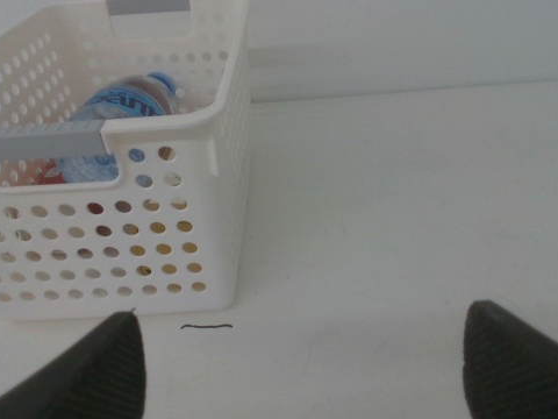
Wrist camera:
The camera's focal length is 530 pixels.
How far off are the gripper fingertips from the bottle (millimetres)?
292
